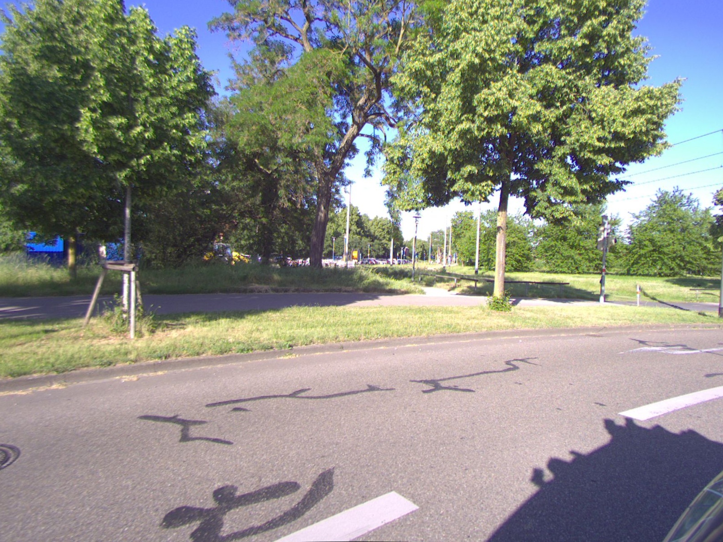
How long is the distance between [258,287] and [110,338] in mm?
9091

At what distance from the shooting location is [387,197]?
21.1 metres

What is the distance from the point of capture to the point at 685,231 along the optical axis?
4877 cm

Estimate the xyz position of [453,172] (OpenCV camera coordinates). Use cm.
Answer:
(245, -252, 1187)

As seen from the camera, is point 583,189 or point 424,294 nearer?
point 583,189

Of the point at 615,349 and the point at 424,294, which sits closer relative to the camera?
the point at 615,349

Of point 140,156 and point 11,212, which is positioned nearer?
point 140,156

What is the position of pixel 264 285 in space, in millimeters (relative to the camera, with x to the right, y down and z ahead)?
(-3569, 498, 16446)

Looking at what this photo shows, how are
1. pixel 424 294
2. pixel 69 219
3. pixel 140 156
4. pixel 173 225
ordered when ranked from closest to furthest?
pixel 140 156
pixel 69 219
pixel 424 294
pixel 173 225

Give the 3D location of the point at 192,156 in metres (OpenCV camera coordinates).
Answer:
(-3.12, -2.04, 8.24)

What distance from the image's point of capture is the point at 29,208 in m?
13.1

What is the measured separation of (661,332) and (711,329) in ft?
6.88

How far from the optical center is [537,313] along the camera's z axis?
41.7ft

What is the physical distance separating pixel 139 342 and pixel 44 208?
1175 cm

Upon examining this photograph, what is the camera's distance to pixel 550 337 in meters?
9.65

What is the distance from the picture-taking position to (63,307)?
10632 mm

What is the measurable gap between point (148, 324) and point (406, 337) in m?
4.74

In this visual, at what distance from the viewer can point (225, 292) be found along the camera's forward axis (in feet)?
49.3

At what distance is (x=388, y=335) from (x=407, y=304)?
18.7ft

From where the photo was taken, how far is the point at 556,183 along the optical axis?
12780 mm

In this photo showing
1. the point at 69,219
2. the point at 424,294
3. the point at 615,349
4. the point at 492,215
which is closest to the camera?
the point at 615,349

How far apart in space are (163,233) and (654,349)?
20126 millimetres

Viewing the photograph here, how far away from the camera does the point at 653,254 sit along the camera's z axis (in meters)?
50.6
